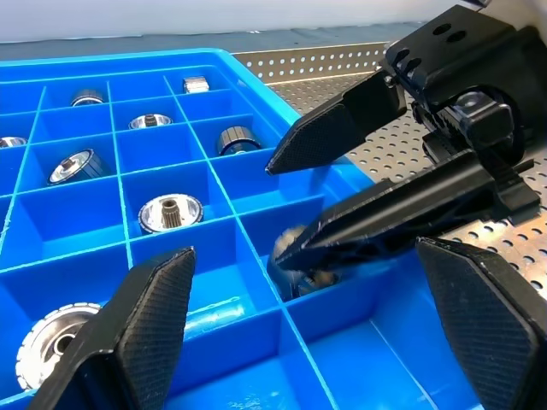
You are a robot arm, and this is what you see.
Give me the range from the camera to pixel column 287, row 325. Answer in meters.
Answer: About 0.129 m from the camera.
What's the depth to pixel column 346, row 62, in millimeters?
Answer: 465 mm, roughly.
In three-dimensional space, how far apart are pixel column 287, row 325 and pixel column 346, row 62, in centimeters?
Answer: They're about 42.8 cm apart.
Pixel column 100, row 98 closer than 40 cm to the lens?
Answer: Yes
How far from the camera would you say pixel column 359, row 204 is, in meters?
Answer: That's 0.109 m.
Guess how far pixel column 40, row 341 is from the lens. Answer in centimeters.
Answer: Roughly 12.6 cm.
